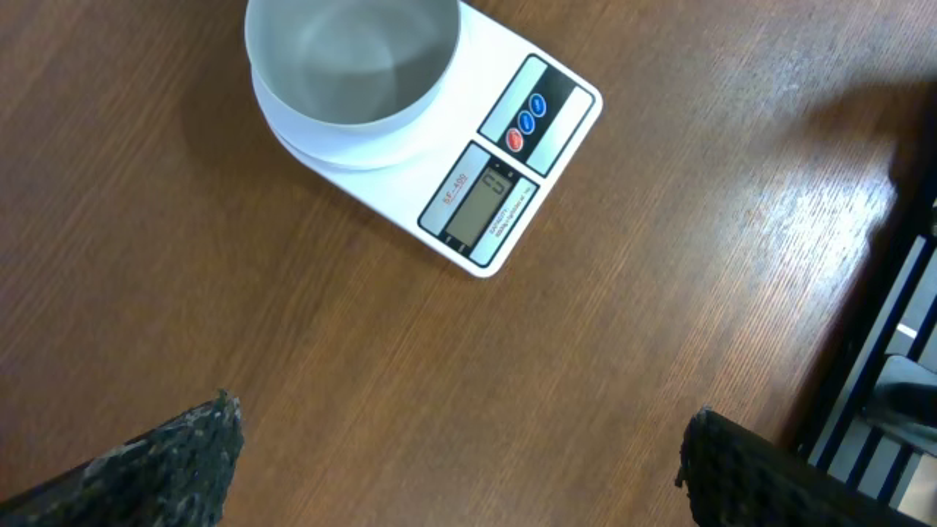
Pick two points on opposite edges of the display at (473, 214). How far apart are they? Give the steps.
Physical span ~ 5.1 cm
Opposite edges: (458, 238), (500, 174)
Span in the image = sqrt((500 - 458)**2 + (238 - 174)**2) = 77 px
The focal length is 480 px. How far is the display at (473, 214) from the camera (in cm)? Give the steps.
Depth = focal length * physical span / span in the image = 480 * 5.1 / 77 = 31.8 cm
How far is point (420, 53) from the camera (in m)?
0.30
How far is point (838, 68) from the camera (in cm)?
33.9
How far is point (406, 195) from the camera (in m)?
0.31
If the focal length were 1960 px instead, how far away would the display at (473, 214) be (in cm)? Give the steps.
Depth = focal length * physical span / span in the image = 1960 * 5.1 / 77 = 129.8 cm
